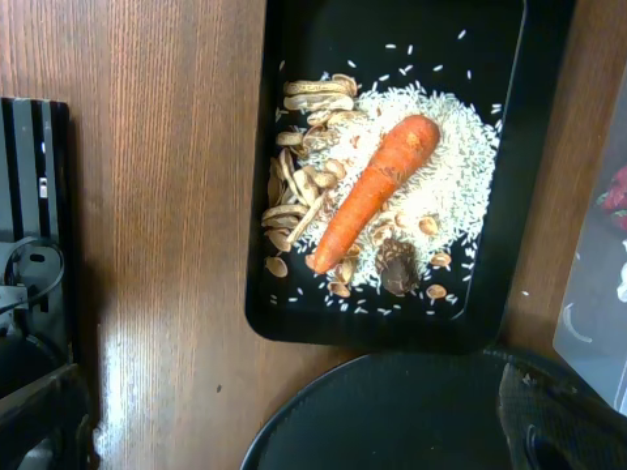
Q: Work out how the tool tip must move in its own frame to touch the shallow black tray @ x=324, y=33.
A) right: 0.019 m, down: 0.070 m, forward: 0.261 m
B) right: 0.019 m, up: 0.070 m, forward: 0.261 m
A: B) right: 0.019 m, up: 0.070 m, forward: 0.261 m
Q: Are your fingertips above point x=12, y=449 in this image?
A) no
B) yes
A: B) yes
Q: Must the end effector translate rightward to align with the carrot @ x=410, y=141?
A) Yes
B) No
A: A) Yes
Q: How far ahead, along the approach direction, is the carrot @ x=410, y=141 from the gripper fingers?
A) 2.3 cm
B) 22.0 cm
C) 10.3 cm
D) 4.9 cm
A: B) 22.0 cm
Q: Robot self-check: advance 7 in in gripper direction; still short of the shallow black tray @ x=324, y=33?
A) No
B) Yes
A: B) Yes
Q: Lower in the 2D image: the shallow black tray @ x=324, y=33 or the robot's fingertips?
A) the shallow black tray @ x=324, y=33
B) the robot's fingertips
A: B) the robot's fingertips
